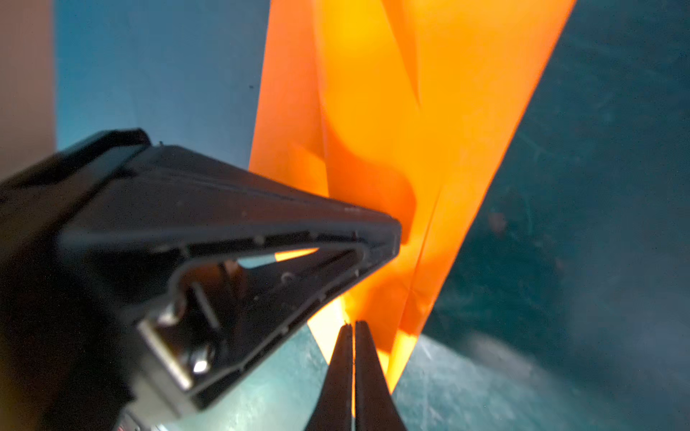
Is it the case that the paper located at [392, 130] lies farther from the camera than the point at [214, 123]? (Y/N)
N
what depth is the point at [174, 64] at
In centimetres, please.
~12.8 cm
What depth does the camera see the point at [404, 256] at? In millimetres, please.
~91 mm
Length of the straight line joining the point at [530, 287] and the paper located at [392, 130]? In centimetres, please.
~6.4 cm
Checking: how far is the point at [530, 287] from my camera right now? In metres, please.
~0.076 m
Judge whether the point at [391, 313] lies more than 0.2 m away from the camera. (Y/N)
N
